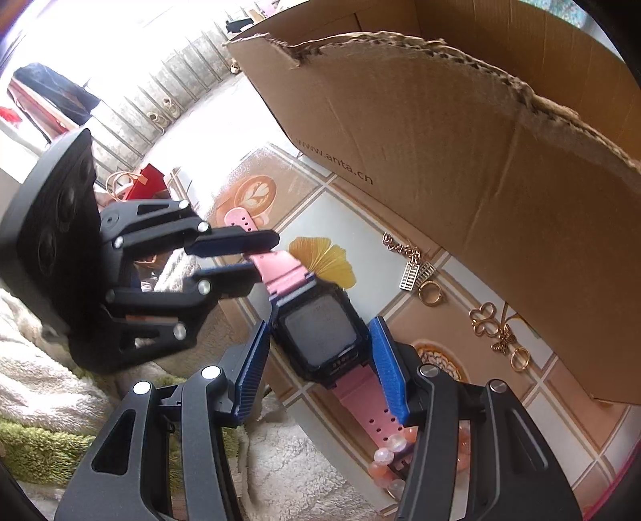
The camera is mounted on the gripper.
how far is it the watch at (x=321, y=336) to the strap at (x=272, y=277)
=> approx 4.8 cm
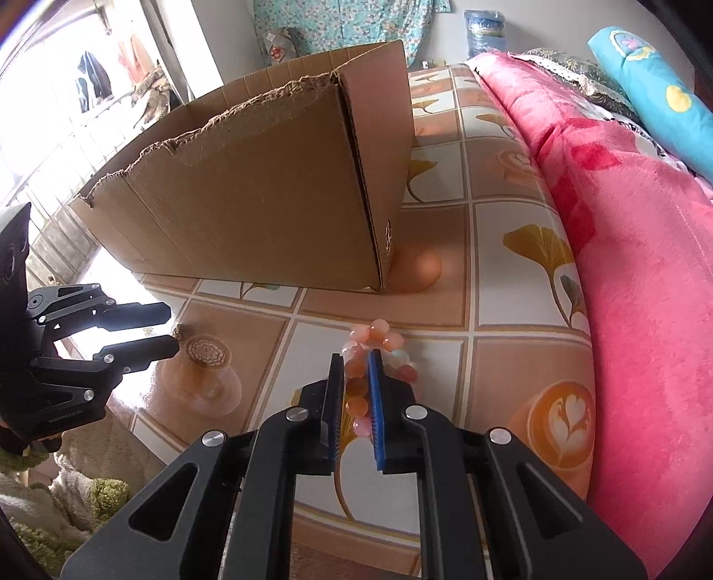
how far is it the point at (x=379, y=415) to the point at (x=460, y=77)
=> approx 54.9 cm
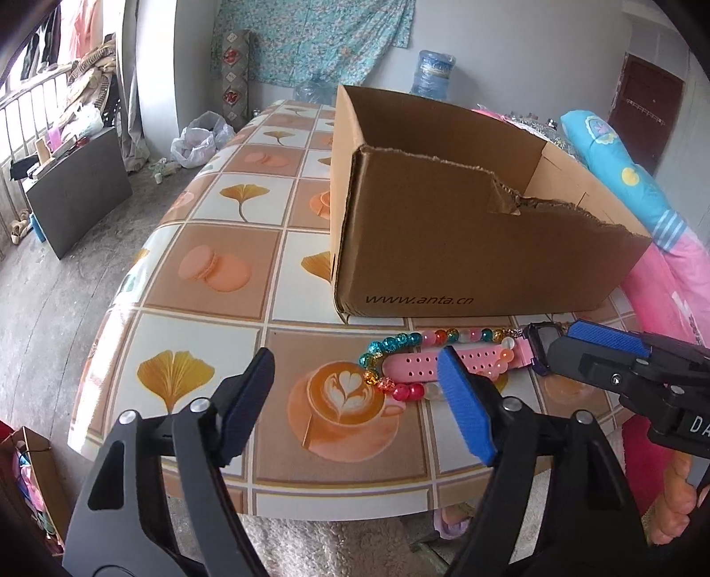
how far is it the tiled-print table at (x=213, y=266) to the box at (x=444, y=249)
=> approx 16.5 cm
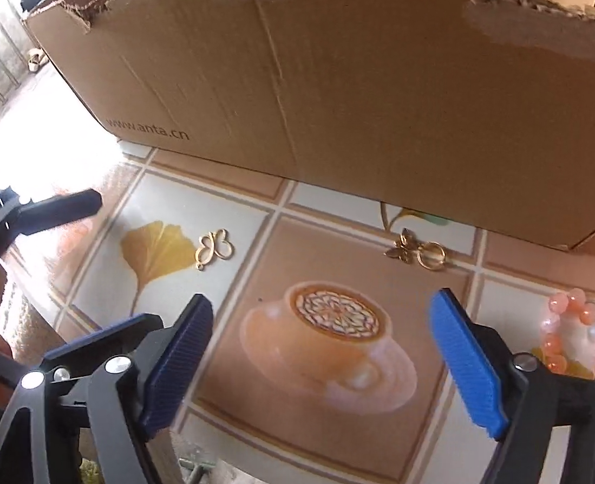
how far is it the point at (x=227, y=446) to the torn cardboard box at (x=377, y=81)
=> approx 14.4 cm
